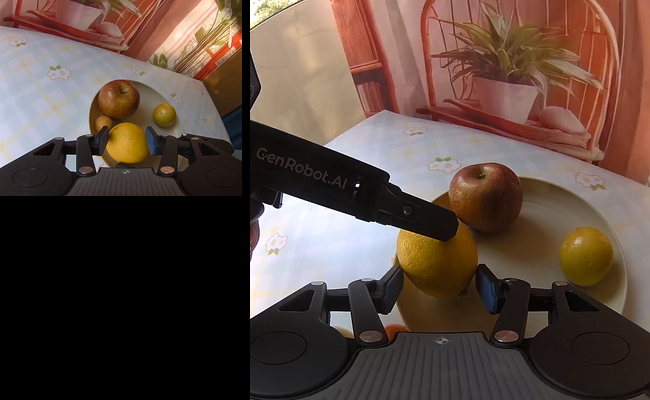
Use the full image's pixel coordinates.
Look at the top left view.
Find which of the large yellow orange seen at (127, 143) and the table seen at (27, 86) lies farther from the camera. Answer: The table, I'd say.
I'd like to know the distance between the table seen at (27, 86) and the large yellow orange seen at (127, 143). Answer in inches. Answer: It's about 7.1 in.
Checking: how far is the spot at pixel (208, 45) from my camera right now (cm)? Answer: I'd estimate 48.3 cm.
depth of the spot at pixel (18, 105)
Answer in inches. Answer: I'd say 6.6 in.
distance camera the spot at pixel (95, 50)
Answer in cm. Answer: About 32.8 cm from the camera.
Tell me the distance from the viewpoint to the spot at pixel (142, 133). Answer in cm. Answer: The spot at pixel (142, 133) sits about 16.1 cm away.
